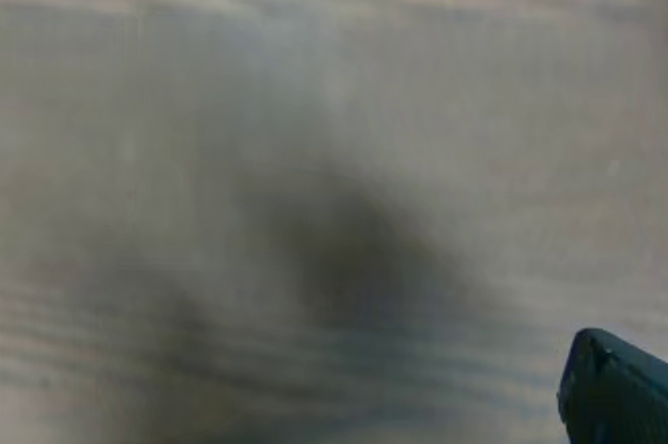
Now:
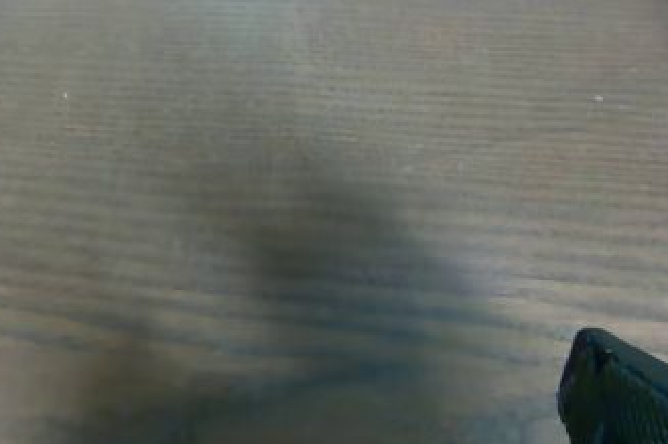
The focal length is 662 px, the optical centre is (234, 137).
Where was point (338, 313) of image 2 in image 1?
[372, 361]
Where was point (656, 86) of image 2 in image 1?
[667, 156]
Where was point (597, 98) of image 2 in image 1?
[611, 167]
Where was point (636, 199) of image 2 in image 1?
[644, 264]
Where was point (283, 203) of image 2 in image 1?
[324, 260]
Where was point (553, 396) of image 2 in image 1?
[562, 442]
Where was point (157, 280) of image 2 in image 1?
[213, 327]
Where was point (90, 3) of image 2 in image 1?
[151, 67]
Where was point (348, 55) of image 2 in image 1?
[383, 122]
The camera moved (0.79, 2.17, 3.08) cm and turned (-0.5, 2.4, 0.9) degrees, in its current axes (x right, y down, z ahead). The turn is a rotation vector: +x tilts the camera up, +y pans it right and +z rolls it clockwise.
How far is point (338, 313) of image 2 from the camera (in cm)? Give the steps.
Same point in image 1: (372, 361)
Lens distortion: small
With the camera's turn undone = (372, 361) rotated by (0.5, -2.4, -0.9) degrees = (346, 351)
Shift in y = 351 − 313 = 38 px
Pixels from centre = 351 − 137 = 214 px
Depth = (focal length × move down − pixels from centre × move ahead) / shift = (662 × 2.17 − 214 × 3.08) / 38 = (1436.54 − 659.12) / 38 = 777.42 / 38 = 20.5 cm
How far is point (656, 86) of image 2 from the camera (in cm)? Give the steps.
Same point in image 1: (667, 156)
Lens distortion: small
With the camera's turn undone = (667, 156) rotated by (0.5, -2.4, -0.9) degrees = (629, 143)
Shift in y = 143 − 86 = 57 px
Pixels from centre = 143 − 137 = 6 px
Depth = (focal length × move down − pixels from centre × move ahead) / shift = (662 × 2.17 − 6 × 3.08) / 57 = (1436.54 − 18.48) / 57 = 1418.06 / 57 = 24.9 cm
